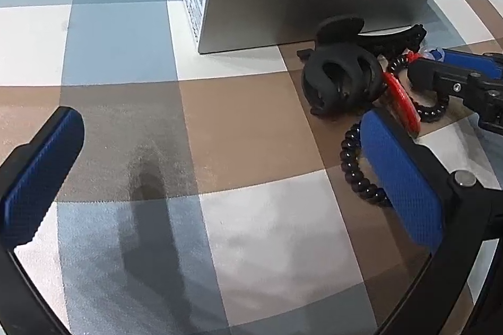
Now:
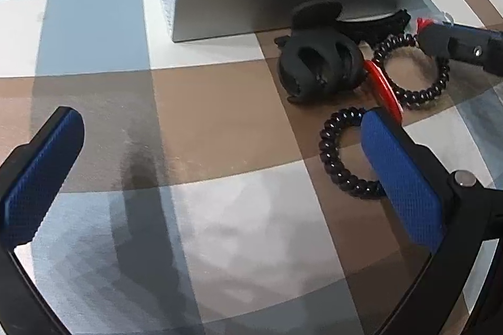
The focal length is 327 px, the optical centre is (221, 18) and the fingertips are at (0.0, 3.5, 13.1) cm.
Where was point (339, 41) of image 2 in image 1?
[361, 55]
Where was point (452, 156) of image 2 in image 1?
[454, 159]
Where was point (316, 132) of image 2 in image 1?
[338, 143]
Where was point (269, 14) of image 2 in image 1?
[292, 28]
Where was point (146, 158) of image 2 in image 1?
[173, 168]
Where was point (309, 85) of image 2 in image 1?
[331, 97]
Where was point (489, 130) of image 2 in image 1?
[496, 140]
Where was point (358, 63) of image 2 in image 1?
[378, 76]
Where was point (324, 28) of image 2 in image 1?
[347, 43]
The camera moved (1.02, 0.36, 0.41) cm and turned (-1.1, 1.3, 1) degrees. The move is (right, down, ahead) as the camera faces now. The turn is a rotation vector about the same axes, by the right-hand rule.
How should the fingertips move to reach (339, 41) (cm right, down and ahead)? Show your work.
In image 1: (361, 55)
Lens distortion: too large to triangulate
Depth ≈ 16.3 cm
Right of the camera ≈ 6.2 cm
Down from the camera ≈ 1.2 cm
From the fingertips = (right, down, depth) - fingertips = (6.2, 1.2, 16.3) - (0.0, 3.5, 13.1) = (6.2, -2.3, 3.2) cm
Between the fingers? no
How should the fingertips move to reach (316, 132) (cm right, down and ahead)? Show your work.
In image 1: (338, 143)
Lens distortion: too large to triangulate
Depth ≈ 15.4 cm
Right of the camera ≈ 4.8 cm
Down from the camera ≈ 5.8 cm
From the fingertips = (right, down, depth) - fingertips = (4.8, 5.8, 15.4) - (0.0, 3.5, 13.1) = (4.8, 2.3, 2.3) cm
Between the fingers? no
